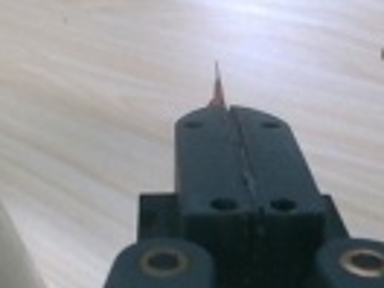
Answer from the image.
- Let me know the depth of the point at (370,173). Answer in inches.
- 11.2 inches
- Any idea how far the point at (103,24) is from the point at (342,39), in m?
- 0.151 metres
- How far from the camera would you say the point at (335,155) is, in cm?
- 29.5 centimetres
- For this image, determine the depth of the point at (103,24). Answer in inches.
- 16.0 inches
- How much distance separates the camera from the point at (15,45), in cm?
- 40.7 centimetres
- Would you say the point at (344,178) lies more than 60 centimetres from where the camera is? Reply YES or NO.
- NO
